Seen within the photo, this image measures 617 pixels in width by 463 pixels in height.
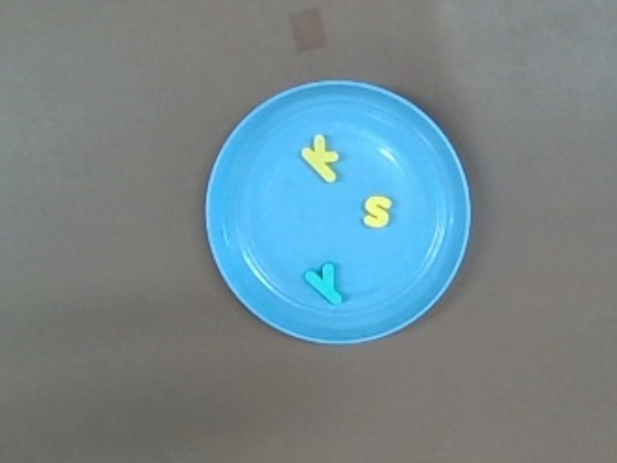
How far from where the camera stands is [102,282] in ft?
1.930

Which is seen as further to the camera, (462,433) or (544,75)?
(462,433)

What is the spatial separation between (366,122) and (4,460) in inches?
15.97

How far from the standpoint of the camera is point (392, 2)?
1.782 ft

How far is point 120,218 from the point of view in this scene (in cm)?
58.1

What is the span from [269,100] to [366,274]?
152 mm

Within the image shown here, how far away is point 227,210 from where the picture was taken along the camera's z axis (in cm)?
55.6

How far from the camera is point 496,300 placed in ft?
1.843

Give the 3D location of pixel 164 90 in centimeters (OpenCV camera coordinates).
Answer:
(-11.0, -10.8, 56.7)

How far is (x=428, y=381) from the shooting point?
0.574 meters

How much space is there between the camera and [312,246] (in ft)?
1.853

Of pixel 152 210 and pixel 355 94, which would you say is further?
pixel 152 210

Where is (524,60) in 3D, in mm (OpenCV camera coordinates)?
(163, -129, 539)

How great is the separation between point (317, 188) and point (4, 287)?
0.265 m

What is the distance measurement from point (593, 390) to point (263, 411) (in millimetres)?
264

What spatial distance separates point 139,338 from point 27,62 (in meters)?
0.232

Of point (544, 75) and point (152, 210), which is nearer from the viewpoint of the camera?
point (544, 75)

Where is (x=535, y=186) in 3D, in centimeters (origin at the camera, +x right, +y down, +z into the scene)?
(17.5, -3.5, 54.9)

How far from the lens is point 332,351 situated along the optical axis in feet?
1.896

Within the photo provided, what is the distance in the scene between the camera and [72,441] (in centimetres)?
60.6

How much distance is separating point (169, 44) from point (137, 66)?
3.0 cm
